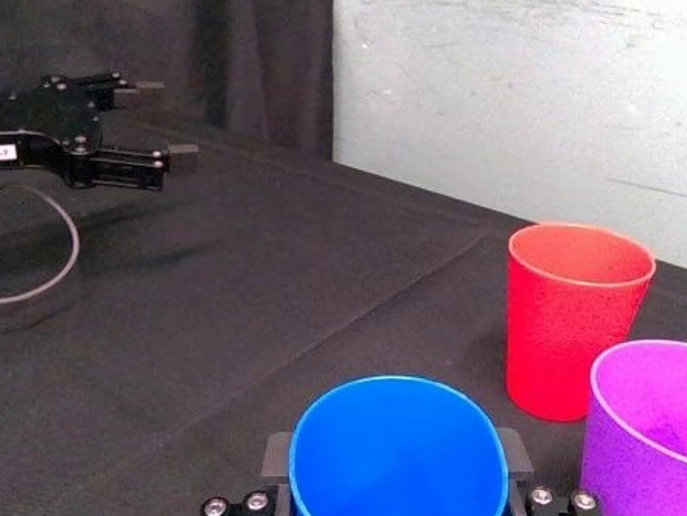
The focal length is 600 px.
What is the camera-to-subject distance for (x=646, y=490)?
0.557 feet

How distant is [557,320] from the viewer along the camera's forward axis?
26.0cm

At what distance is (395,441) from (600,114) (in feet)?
2.121

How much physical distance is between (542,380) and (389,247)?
0.198 m

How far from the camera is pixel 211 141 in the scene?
2.308 ft

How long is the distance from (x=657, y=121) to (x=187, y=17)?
614 millimetres

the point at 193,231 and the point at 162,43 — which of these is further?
the point at 162,43

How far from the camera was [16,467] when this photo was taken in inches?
10.28

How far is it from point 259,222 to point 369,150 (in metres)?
0.504

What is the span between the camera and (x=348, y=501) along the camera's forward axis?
18.8 cm

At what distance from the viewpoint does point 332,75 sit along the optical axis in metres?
0.913

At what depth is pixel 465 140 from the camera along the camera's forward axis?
2.783 feet

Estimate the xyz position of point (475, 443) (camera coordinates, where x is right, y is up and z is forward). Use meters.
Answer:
(0.038, -0.053, 0.171)

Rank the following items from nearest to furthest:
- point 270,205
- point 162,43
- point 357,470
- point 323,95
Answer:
point 357,470 → point 270,205 → point 162,43 → point 323,95

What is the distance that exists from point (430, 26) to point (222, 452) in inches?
27.99

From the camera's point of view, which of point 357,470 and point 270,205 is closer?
point 357,470

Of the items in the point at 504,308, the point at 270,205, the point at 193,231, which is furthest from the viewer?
the point at 270,205

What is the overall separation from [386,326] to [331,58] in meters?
0.634

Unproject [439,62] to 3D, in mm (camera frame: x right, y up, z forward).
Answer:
(134, 271, 837)

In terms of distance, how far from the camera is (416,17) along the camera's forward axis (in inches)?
32.89

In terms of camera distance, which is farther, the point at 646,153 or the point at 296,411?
the point at 646,153

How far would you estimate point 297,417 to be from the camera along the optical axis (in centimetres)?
29.2

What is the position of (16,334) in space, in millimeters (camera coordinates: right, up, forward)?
(-190, -45, 351)
